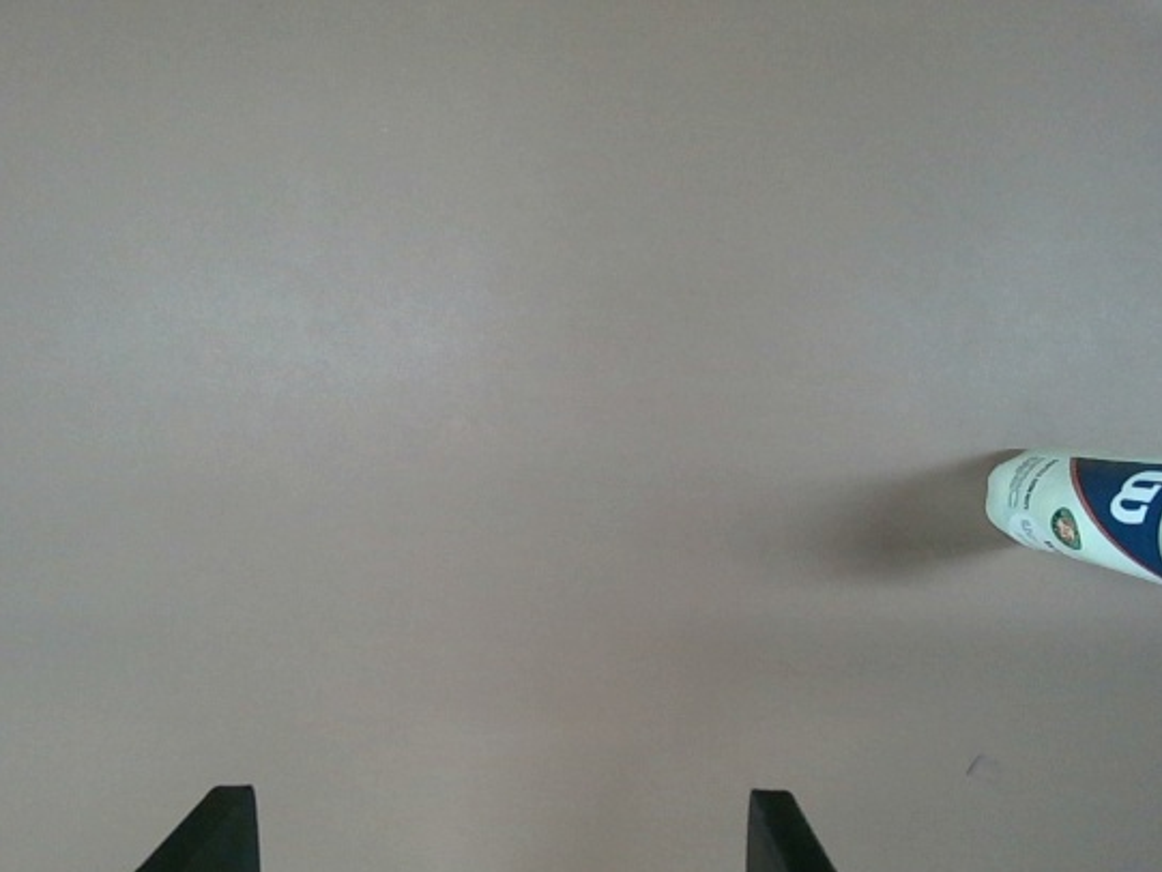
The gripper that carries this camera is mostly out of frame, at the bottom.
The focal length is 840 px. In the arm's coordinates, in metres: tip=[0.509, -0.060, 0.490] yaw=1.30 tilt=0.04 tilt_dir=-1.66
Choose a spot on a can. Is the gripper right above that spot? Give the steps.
Can: at (1152, 520)
Where the gripper would land: (566, 543)
Offset right in the picture ≈ 0.323 m
Offset up in the picture ≈ 0.030 m
Picture right, in the arm's axes = (cos(yaw), sin(yaw)) = (cos(1.30), sin(1.30)) = (0.267, 0.964)
Picture up, in the arm's axes = (-sin(yaw), cos(yaw)) = (-0.964, 0.267)
Move = offset right × picture right + offset up × picture up = 0.323 × (0.267, 0.964) + 0.030 × (-0.964, 0.267) = (0.057, 0.319) m
New position = tip + move = (0.509, -0.060) + (0.057, 0.319) = (0.566, 0.259) m
Distance to move = √(0.057² + 0.319²) = 0.324 m
Lined up (within 0.02 m)? 0.324 ≥ 0.02, so no
